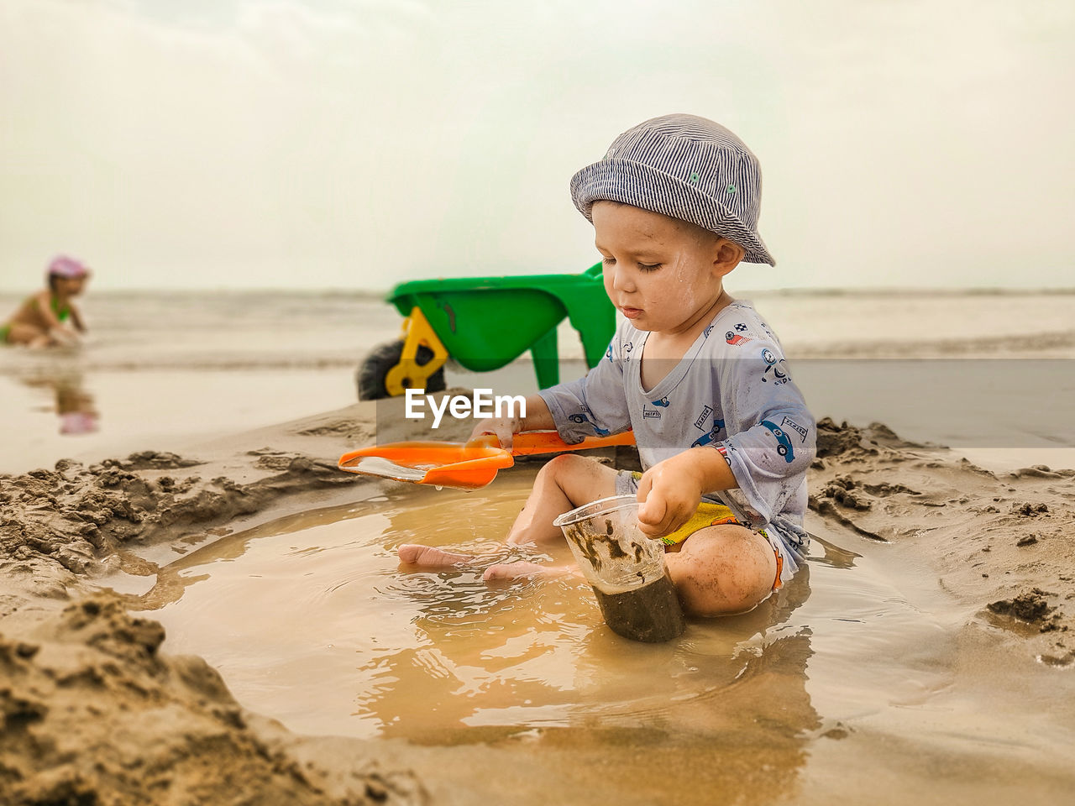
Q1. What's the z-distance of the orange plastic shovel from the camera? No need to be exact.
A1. 1.6 m

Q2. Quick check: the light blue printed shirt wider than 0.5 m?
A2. nope

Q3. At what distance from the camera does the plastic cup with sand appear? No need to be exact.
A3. 1.2 m

